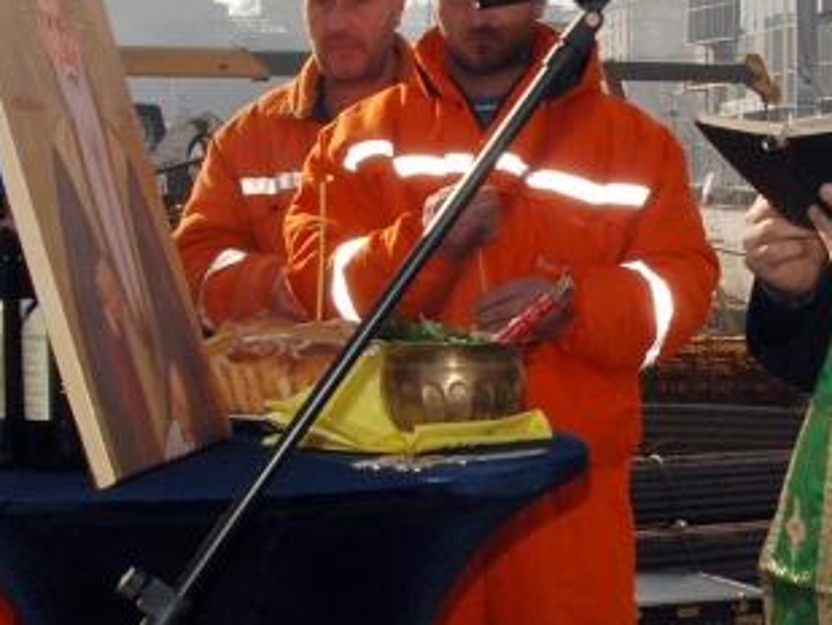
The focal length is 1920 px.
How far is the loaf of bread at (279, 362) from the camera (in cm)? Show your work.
Opposite edges: (205, 345), (354, 327)
Physical size ≈ 24.1 cm
Size in pixels = √((354 − 205)² + (345 − 327)²) = 150 px
Depth = focal length × physical size / size in pixels = 1920 × 24.1 / 150 = 308.5 cm
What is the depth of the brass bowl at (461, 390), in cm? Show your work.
Opposite edges: (382, 386), (524, 378)
Physical size ≈ 20.2 cm
Size in pixels = √((524 − 382)² + (386 − 378)²) = 142 px
Depth = focal length × physical size / size in pixels = 1920 × 20.2 / 142 = 273.1 cm
